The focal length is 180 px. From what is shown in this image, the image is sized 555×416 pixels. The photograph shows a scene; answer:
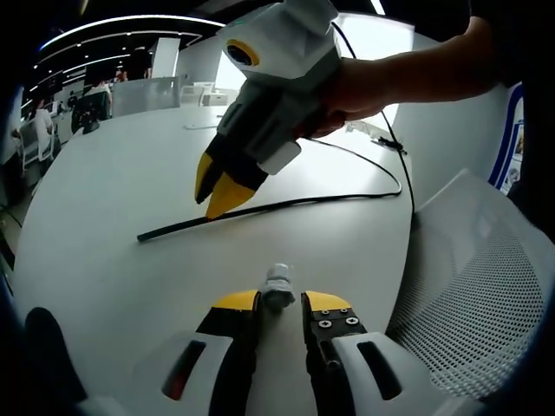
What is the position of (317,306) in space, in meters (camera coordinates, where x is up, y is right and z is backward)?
(-0.052, 0.020, -0.087)

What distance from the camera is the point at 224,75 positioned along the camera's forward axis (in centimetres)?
365.0

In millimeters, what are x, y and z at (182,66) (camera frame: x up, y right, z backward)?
(5106, -3477, -4316)

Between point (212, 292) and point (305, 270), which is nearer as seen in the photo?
point (212, 292)

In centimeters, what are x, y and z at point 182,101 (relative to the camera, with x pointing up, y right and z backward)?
(178.2, -161.2, -233.1)

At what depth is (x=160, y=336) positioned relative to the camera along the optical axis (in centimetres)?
8.0

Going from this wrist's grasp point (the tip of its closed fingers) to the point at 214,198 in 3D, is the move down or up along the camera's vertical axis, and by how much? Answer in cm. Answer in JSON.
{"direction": "up", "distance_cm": 6.8}

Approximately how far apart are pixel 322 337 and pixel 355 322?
1.8 cm

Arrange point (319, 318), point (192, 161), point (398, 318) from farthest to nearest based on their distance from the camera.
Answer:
point (192, 161) → point (398, 318) → point (319, 318)

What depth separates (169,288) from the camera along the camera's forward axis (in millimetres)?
112

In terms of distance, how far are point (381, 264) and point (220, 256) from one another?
0.576 ft

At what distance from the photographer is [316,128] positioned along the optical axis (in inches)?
5.29

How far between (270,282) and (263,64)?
15.0 cm

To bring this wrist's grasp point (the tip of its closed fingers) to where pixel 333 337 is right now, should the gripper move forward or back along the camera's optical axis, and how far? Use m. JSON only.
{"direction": "back", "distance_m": 0.056}

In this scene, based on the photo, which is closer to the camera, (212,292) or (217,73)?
(212,292)

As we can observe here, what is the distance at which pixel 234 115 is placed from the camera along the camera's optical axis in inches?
5.63

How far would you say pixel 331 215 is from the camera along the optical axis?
244 mm

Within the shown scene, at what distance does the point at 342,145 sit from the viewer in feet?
2.31

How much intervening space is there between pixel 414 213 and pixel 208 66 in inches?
232.04

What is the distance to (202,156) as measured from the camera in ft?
0.52

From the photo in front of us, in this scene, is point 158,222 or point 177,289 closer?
point 177,289

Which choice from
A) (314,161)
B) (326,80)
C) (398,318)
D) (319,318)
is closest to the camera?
(319,318)

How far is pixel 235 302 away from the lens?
9.0cm

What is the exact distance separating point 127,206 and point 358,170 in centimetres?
50.0

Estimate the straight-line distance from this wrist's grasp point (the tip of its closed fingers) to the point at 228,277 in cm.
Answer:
4.9

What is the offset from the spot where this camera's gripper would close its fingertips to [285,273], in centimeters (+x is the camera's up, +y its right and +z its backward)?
(1.0, 0.1, -2.0)

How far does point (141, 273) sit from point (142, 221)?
6.7cm
